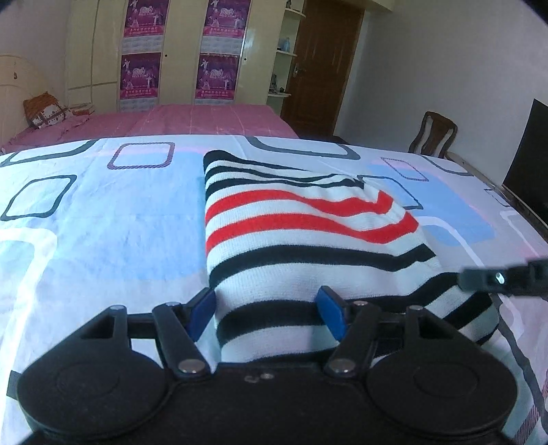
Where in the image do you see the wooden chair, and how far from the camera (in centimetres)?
(x=435, y=137), 180cm
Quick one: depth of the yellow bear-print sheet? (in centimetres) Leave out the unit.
not visible
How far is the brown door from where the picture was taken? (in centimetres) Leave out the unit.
257
